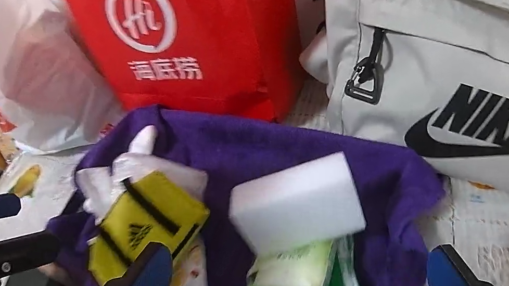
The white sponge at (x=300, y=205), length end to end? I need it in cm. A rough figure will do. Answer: 8 cm
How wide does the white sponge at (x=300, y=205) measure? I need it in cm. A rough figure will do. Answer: 5 cm
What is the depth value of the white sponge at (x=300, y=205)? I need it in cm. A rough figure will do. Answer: 20 cm
